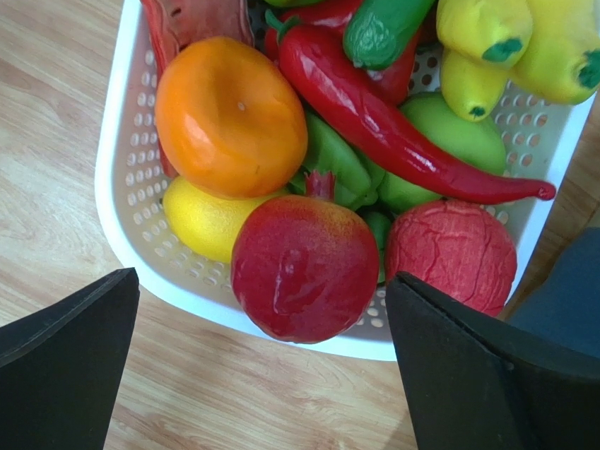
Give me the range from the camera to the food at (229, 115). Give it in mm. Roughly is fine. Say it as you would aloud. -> two hundred sixteen millimetres
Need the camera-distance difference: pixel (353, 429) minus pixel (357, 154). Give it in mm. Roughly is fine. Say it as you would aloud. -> one hundred fifteen millimetres
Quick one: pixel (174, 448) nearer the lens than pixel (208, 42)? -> no
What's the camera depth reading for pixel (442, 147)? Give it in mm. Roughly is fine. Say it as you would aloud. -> two hundred forty-eight millimetres
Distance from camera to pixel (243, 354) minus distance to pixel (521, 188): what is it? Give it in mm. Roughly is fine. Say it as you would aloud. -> one hundred fifteen millimetres
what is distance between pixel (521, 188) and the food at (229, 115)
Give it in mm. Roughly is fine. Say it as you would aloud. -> one hundred fifty-one millimetres
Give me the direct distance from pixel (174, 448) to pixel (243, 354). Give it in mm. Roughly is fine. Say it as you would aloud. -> one hundred one millimetres
